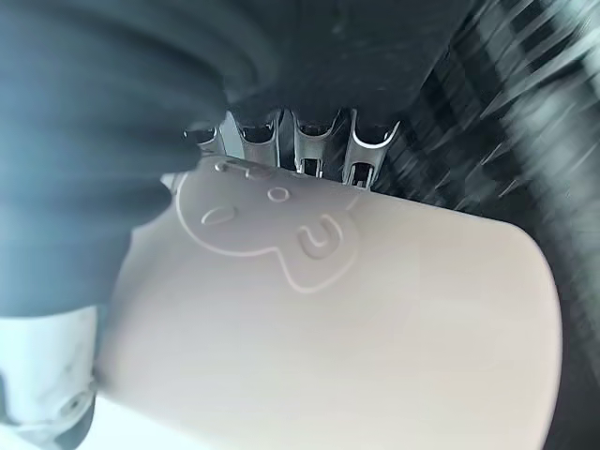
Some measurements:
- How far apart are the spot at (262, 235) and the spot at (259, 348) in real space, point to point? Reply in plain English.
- It's about 2.8 cm.
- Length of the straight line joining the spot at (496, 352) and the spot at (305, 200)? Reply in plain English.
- Best guess: 5.8 cm.
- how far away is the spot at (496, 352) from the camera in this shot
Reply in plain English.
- I'd say 6.5 cm.
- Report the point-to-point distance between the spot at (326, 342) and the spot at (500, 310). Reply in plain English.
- Around 4.2 cm.
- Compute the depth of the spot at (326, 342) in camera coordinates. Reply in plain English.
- Depth: 6.7 cm.
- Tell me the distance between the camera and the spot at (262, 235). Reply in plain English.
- The spot at (262, 235) sits about 7.8 cm away.
